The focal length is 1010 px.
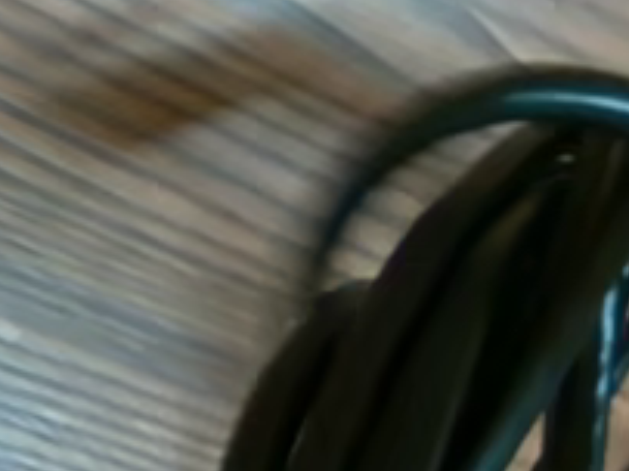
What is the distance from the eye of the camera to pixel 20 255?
0.17m

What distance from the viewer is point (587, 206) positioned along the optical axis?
9.8 cm

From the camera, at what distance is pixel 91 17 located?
16.6cm

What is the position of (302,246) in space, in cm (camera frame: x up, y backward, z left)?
(-0.2, -18.7, 0.3)

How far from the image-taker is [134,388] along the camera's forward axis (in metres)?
0.19

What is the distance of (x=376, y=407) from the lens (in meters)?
0.08

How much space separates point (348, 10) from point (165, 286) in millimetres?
58

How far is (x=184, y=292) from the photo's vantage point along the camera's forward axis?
184mm

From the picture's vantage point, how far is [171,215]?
0.587 ft

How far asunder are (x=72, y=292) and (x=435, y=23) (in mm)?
79

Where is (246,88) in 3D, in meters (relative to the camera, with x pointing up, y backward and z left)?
(0.025, -0.176, 0.012)

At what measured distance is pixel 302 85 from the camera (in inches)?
7.03

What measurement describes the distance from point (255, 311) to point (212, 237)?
1.7 cm

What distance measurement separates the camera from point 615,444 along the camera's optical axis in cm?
22.1

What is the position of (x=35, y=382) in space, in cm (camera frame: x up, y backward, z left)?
(-2.7, -18.1, 5.1)
